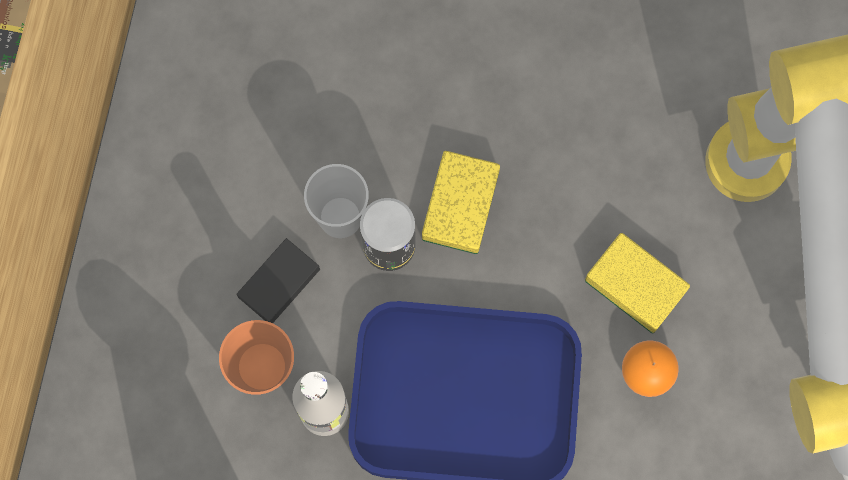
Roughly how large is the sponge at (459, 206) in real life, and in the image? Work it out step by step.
Actual size ≈ 11.7 cm
Opposite edges: (449, 246), (472, 157)
Size in pixels = √((472 - 449)² + (246 - 157)²) = 92 px
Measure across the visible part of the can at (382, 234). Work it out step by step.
Actual size ≈ 6.3 cm
Opposite edges: (361, 234), (414, 234)
Size in pixels = 414 - 361 = 53 px
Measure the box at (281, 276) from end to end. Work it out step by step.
Actual size ≈ 9.4 cm
Opposite edges: (253, 309), (303, 252)
Size in pixels = √((303 - 253)² + (309 - 252)²) = 76 px
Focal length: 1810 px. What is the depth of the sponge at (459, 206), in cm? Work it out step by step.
Distance from the camera = focal length · actual size / size in pixels = 1810 · 11.7 / 92 = 230.2 cm
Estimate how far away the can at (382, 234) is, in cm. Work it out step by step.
Distance from the camera = focal length · actual size / size in pixels = 1810 · 6.3 / 53 = 215.2 cm
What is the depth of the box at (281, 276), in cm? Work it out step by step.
Distance from the camera = focal length · actual size / size in pixels = 1810 · 9.4 / 76 = 223.9 cm
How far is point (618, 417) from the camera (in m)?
2.233
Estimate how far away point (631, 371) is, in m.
2.192
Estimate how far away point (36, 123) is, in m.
2.032
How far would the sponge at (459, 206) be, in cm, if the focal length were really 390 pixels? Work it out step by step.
Distance from the camera = focal length · actual size / size in pixels = 390 · 11.7 / 92 = 49.6 cm
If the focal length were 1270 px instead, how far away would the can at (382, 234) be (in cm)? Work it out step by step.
Distance from the camera = focal length · actual size / size in pixels = 1270 · 6.3 / 53 = 151.0 cm
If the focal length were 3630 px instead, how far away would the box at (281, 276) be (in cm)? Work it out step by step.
Distance from the camera = focal length · actual size / size in pixels = 3630 · 9.4 / 76 = 449.0 cm
